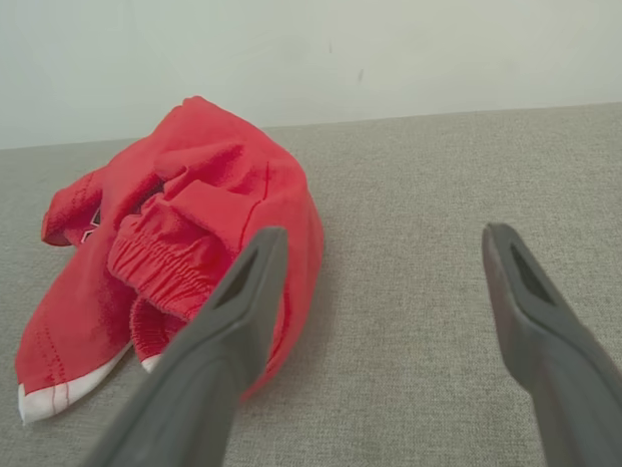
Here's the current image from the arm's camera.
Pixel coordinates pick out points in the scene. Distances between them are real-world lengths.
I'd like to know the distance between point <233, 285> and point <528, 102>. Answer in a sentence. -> It comes to 22.6 inches.
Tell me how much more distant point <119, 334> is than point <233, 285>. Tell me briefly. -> 6.2 inches.
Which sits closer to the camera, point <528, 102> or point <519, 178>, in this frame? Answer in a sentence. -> The nearer one is point <519, 178>.
